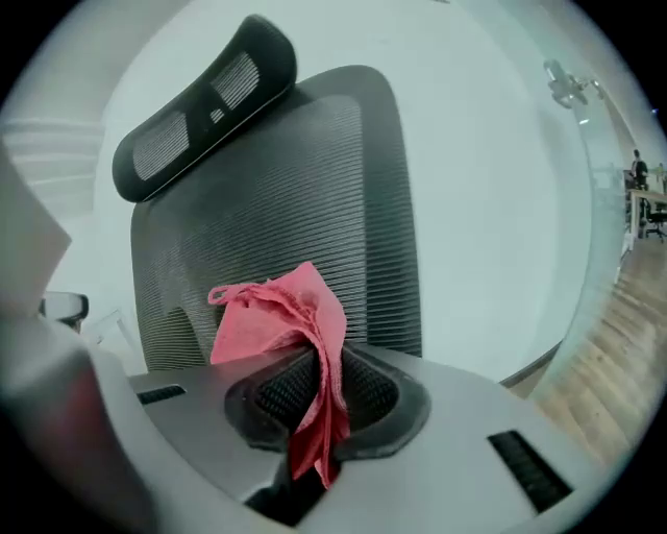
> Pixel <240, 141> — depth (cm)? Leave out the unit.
15.4
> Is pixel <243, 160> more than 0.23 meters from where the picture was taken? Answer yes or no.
no
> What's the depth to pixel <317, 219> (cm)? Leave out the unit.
13.3
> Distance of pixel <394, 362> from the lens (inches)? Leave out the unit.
2.7
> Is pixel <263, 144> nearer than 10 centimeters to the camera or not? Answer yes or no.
no
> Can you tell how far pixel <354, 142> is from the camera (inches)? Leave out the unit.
5.2
